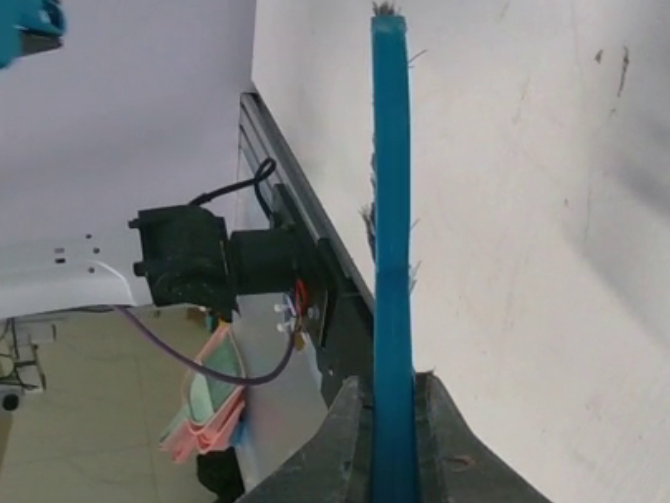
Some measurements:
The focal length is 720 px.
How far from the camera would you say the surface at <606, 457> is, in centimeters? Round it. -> The camera is 28 cm from the surface at <606, 457>.
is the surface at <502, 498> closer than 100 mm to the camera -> yes
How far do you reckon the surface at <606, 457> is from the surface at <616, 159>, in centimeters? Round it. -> My estimate is 12 cm.
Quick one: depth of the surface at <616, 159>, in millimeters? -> 269 mm, roughly.
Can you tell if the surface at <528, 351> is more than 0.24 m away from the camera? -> yes
